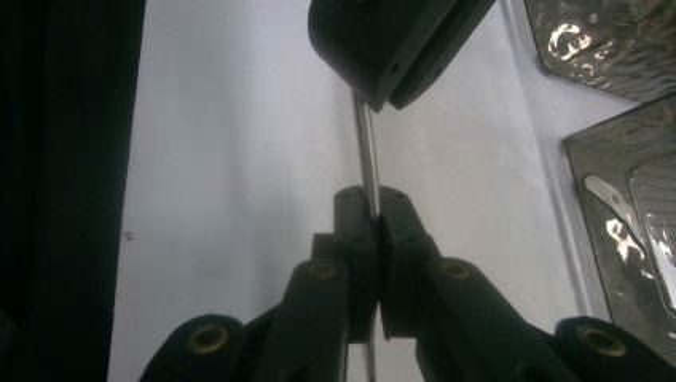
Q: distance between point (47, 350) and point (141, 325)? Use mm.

22 mm

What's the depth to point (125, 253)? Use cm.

10.3 cm

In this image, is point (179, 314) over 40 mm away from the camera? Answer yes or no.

yes

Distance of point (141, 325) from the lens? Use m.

0.101 m

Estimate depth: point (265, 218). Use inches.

5.0 in

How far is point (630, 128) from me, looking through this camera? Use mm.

195 mm

